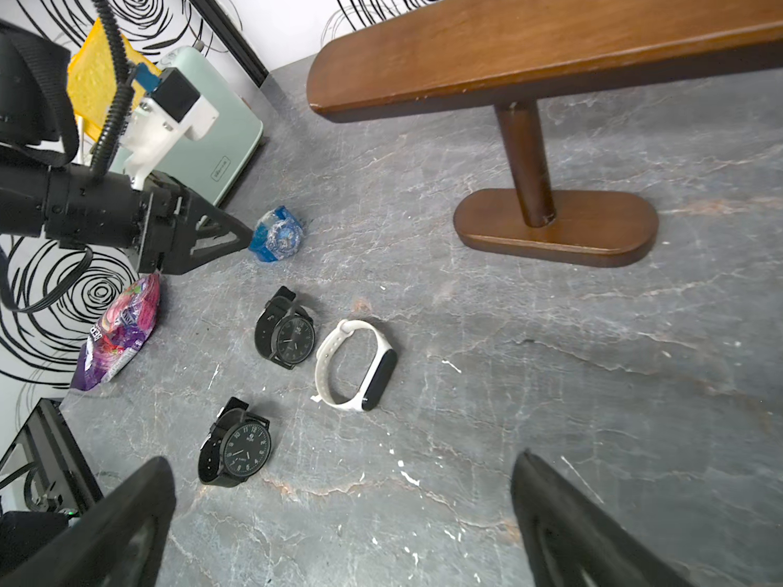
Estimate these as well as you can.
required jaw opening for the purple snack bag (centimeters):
7.0
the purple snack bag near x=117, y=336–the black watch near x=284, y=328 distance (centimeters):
31.9
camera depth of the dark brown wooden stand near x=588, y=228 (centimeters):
22.5
